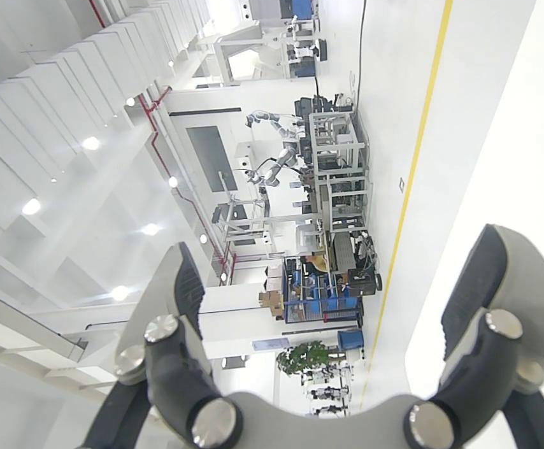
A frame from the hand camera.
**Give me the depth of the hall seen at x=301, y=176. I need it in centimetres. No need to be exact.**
446 cm

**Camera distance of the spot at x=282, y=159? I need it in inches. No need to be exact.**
162 in

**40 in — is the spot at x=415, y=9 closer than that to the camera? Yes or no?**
no

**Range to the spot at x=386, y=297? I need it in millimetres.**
3522 mm

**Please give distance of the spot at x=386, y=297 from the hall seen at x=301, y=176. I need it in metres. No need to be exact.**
2.20 m

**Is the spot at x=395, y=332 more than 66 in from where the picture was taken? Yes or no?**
yes

